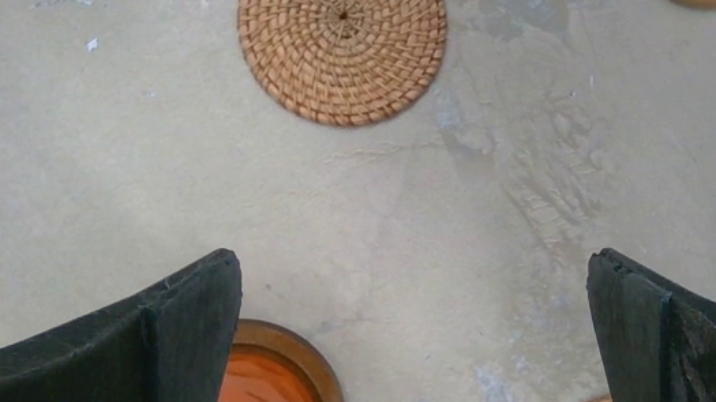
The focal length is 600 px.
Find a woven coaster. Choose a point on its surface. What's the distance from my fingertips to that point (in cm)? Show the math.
Where the fingertips would meet: pixel (413, 261), depth ≈ 15.0 cm
Woven coaster: pixel (342, 6), depth ≈ 30.6 cm
Ahead = object depth - fingertip depth = 30.6 - 15.0 = 15.6 cm
Right of the fingertips ≈ -3.8 cm
Down from the fingertips ≈ -11.6 cm
Distance = √(ahead² + right² + down²) = √(15.6² + (-3.8)² + (-11.6)²) = 19.8 cm
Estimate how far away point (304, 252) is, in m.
0.314
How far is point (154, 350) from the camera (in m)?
0.101
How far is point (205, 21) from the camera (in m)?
0.304
